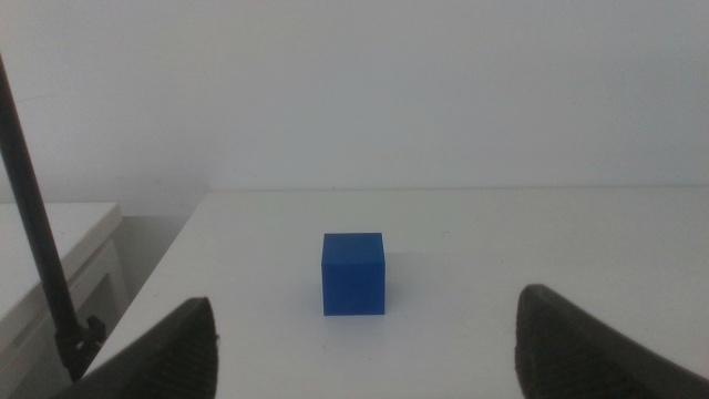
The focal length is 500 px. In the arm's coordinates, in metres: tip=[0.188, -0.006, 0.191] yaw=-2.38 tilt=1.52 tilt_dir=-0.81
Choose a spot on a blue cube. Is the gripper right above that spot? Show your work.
Blue cube: pixel (353, 273)
Going straight down, the gripper lands: below the picture
Error right in the picture: about -0.004 m
Error up in the picture: about 0.247 m
Picture right, in the arm's axes = (cos(yaw), sin(yaw)) = (cos(-2.38), sin(-2.38)) = (-0.724, -0.690)
Picture up, in the arm's axes = (-sin(yaw), cos(yaw)) = (0.690, -0.724)
Move = error right * picture right + error up * picture up = -0.004 * (-0.724, -0.690) + 0.247 * (0.690, -0.724) = (0.173, -0.176) m
Goal = tip + move = (0.188, -0.006) + (0.173, -0.176) = (0.361, -0.182) m
Distance to move = sqrt(0.173^2 + (-0.176)^2) = 0.247 m
Lined up (within 0.02 m)? 0.247 >= 0.02, so no
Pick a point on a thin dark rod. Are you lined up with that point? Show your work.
Thin dark rod: pixel (40, 222)
Going straight down, the gripper lands: below the picture
Error right in the picture: about -0.270 m
Error up in the picture: about 0.288 m
Picture right, in the arm's axes = (cos(yaw), sin(yaw)) = (cos(-2.38), sin(-2.38)) = (-0.724, -0.690)
Picture up, in the arm's axes = (-sin(yaw), cos(yaw)) = (0.690, -0.724)
Move = error right * picture right + error up * picture up = -0.270 * (-0.724, -0.690) + 0.288 * (0.690, -0.724) = (0.394, -0.022) m
Goal = tip + move = (0.188, -0.006) + (0.394, -0.022) = (0.582, -0.028) m
Distance to move = sqrt(0.394^2 + (-0.022)^2) = 0.395 m
Lined up (within 0.02 m)? 0.395 >= 0.02, so no
